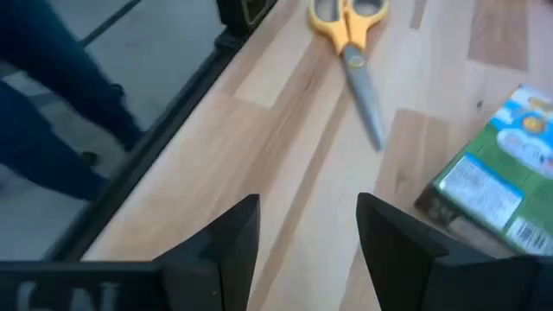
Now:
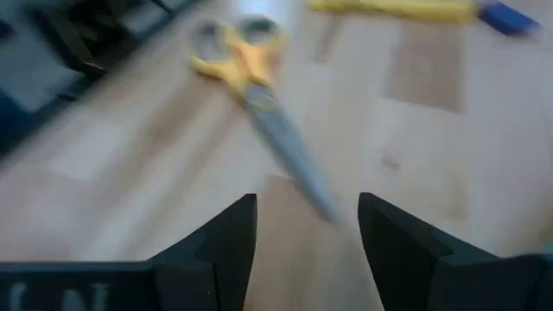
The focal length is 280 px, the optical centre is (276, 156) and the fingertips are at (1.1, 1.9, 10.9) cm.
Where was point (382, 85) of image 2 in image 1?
[465, 51]
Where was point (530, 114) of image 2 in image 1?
out of view
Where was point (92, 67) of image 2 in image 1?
[246, 23]
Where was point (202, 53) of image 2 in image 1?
[318, 11]
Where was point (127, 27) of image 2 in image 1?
out of view
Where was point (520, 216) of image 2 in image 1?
out of view
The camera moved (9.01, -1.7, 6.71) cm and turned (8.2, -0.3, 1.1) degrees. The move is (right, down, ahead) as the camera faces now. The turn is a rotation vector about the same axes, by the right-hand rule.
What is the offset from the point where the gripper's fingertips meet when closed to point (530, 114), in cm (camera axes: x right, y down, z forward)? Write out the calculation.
In image 1: out of view, so can't triangulate
Depth ≈ 16.8 cm
Right of the camera ≈ 15.5 cm
Down from the camera ≈ -2.6 cm
Offset = (right, down, depth) − fingertips = (15.5, -2.6, 16.8) − (1.1, 1.9, 10.9) = (14.4, -4.5, 5.9) cm
If I closed now, would that point be between the fingertips? no
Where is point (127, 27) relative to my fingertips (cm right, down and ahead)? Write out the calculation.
In image 1: out of view, so can't triangulate
Depth ≈ 19.9 cm
Right of the camera ≈ -10.7 cm
Down from the camera ≈ -9.3 cm
Offset = (right, down, depth) − fingertips = (-10.7, -9.3, 19.9) − (1.1, 1.9, 10.9) = (-11.8, -11.2, 9.0) cm
If I closed now, would that point be between the fingertips? no
